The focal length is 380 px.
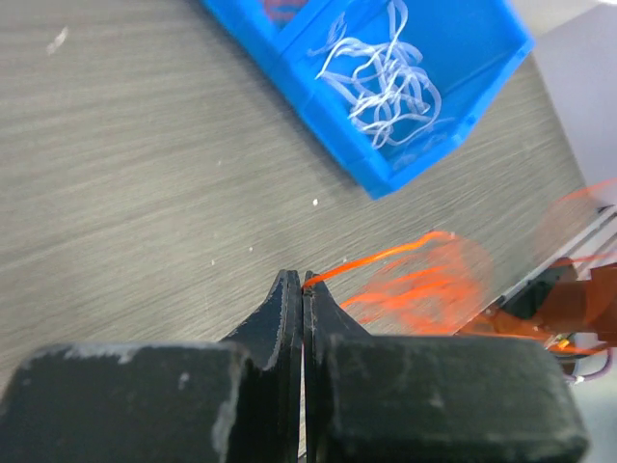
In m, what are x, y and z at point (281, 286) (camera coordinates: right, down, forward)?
(-0.009, 0.017, 0.121)

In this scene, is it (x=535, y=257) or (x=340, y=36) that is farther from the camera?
(x=535, y=257)

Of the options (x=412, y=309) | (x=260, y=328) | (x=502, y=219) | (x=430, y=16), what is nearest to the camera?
(x=260, y=328)

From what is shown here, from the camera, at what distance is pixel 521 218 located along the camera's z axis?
1.697 ft

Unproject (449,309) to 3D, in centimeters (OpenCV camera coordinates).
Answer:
(15.6, 8.4, 42.0)

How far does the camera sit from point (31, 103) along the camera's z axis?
263 millimetres

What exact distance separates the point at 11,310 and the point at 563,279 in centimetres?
60.7

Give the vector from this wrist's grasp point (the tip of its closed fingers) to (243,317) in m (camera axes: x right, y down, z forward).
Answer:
(-0.050, 0.050, 0.158)

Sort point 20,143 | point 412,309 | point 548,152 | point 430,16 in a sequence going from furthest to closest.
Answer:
point 548,152
point 430,16
point 412,309
point 20,143

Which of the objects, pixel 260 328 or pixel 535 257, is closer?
pixel 260 328

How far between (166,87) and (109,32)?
58 mm

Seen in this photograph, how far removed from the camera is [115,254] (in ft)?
0.889

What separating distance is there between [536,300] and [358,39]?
38.6 centimetres

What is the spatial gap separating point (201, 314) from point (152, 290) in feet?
0.134

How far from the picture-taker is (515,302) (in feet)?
1.528

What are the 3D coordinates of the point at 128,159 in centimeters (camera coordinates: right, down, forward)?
(-13.8, -5.7, 28.8)

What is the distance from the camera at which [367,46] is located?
416 mm

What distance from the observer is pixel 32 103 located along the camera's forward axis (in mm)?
264

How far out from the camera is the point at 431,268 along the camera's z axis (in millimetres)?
418

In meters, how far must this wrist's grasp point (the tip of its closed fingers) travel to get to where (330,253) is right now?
0.210

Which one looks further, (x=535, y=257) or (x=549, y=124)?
(x=549, y=124)

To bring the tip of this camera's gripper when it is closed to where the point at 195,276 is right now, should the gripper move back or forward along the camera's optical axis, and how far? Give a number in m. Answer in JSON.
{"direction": "forward", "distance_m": 0.146}

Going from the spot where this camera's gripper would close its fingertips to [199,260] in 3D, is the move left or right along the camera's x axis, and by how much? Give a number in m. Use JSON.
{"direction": "left", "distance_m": 0.084}

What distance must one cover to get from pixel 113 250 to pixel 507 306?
17.18 inches

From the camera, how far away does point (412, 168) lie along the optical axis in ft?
1.063

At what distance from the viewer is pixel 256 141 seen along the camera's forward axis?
344 mm

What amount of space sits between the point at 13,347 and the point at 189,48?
0.264 meters
